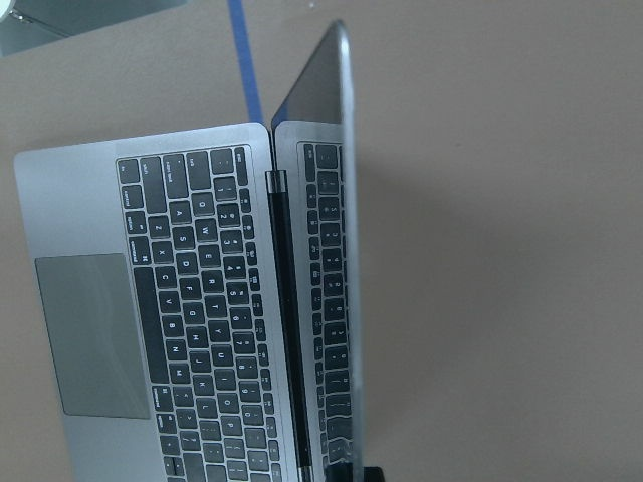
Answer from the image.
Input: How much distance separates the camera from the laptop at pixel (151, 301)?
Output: 337 mm.
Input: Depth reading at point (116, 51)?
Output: 344 mm.
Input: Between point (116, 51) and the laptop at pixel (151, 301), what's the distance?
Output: 187 mm.
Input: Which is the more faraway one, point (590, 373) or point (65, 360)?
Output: Point (65, 360).
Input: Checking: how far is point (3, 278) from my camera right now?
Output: 375 mm.
